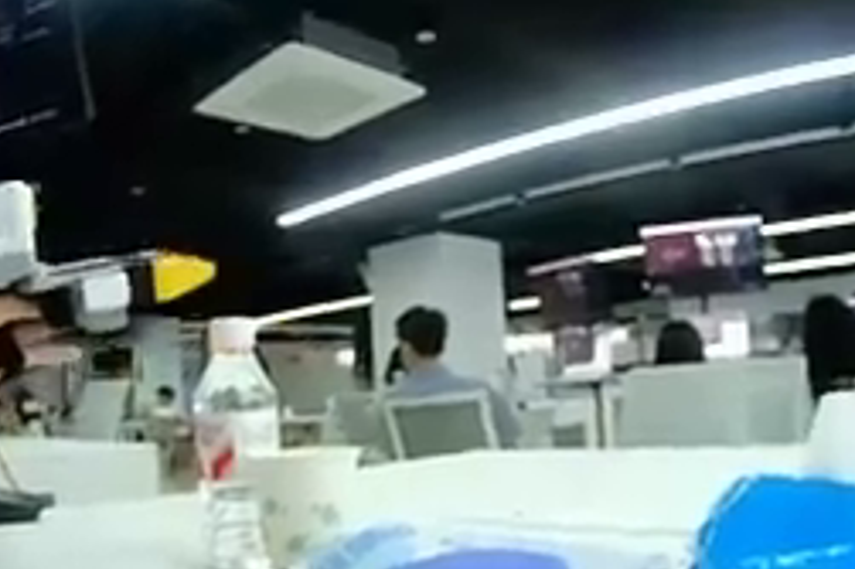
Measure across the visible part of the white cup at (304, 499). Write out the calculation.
Actual size ≈ 6.0 cm
Edge pixels: (298, 451), (310, 546)
Size in the image = √((310 − 298)² + (546 − 451)²) = 96 px
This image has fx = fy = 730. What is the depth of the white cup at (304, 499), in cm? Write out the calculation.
Depth = focal length × actual size / size in the image = 730 × 6.0 / 96 = 45.6 cm
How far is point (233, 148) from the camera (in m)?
4.816
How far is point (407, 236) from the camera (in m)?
5.532
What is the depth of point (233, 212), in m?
5.471
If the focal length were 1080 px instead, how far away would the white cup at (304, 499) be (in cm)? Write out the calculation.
Depth = focal length × actual size / size in the image = 1080 × 6.0 / 96 = 67.5 cm
